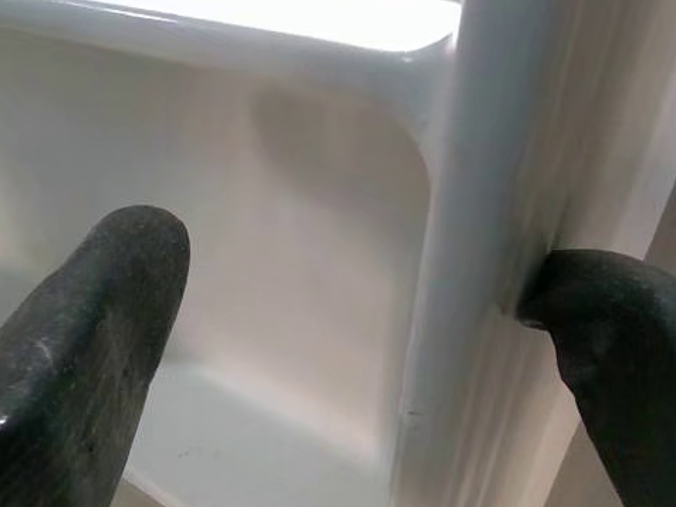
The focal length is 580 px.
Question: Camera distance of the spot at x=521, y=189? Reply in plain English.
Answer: The depth is 3 inches.

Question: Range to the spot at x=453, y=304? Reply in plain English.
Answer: It's 3 inches away.

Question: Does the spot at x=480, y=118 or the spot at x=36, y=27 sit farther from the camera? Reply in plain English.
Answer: the spot at x=36, y=27

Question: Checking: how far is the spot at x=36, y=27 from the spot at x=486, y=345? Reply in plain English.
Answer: I'd say 4 inches.

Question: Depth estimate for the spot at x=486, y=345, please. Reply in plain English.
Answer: Roughly 4 inches from the viewpoint.

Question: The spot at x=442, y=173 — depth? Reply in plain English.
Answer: Depth: 3 inches.

